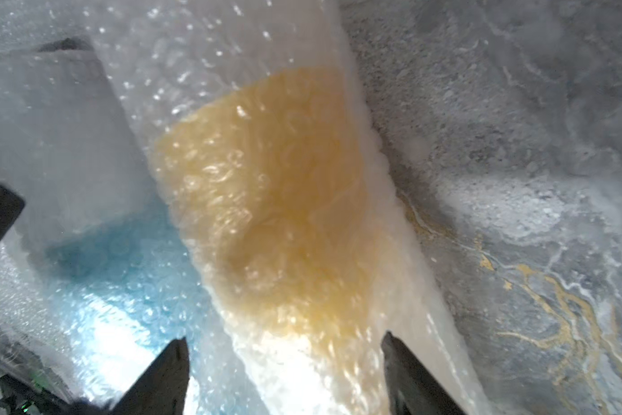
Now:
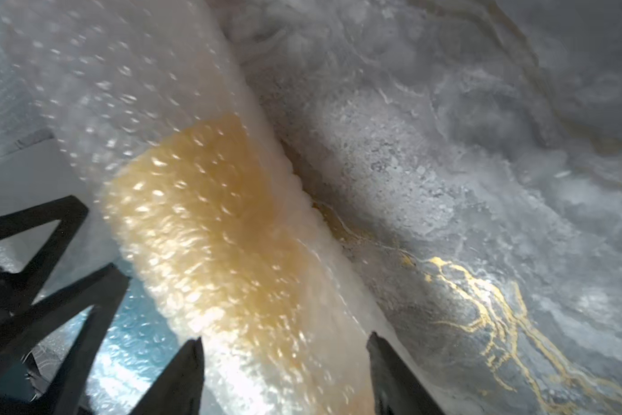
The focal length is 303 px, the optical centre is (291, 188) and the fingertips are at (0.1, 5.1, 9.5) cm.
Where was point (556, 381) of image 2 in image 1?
out of view
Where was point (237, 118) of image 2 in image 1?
[339, 71]
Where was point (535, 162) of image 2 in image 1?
out of view
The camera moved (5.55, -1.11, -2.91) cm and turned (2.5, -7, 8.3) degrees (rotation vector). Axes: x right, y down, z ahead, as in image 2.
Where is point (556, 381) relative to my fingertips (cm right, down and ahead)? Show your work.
Match in image 1: out of view, so can't triangulate
Depth by eye ~ 14.1 cm
Right of the camera ~ 12.4 cm
Down from the camera ~ 8.4 cm
Offset = (right, down, depth) - fingertips = (12.4, 8.4, 14.1) - (0.1, 5.1, 9.5) = (12.3, 3.3, 4.6) cm
Between the fingers? no
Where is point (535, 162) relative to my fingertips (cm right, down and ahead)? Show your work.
Match in image 1: out of view, so can't triangulate
Depth by eye ~ 12.6 cm
Right of the camera = (x - centre x) * depth / focal length = (535 - 291) * 12.6 / 303 = 10.1 cm
Down from the camera = (y - centre y) * depth / focal length = (162 - 188) * 12.6 / 303 = -1.1 cm
Offset = (right, down, depth) - fingertips = (10.1, -1.1, 12.6) - (0.1, 5.1, 9.5) = (10.0, -6.2, 3.1) cm
Between the fingers? no
